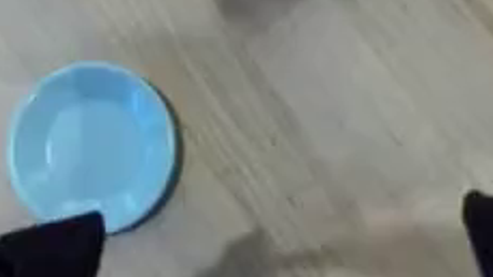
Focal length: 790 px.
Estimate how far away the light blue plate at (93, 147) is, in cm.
37.7
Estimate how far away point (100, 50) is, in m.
0.369
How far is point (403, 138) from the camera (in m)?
0.347
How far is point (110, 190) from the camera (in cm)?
35.9
